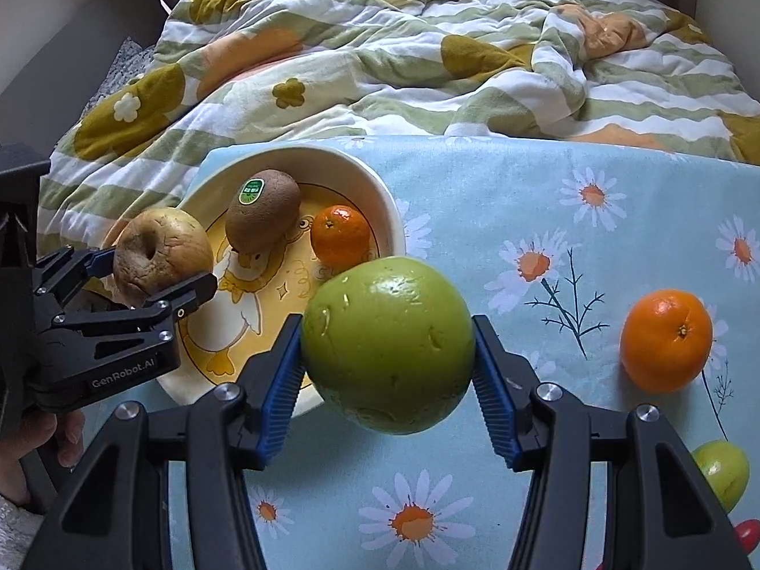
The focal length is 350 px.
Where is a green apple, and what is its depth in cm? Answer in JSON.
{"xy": [387, 345], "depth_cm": 8.5}
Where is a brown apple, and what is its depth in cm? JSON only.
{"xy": [163, 256], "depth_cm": 18.0}
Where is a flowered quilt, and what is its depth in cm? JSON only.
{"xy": [413, 61], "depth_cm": 59.1}
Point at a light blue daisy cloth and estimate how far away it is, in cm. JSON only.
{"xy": [585, 256], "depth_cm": 20.2}
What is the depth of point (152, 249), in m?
0.18
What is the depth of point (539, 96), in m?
0.44
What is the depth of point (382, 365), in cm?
8.5
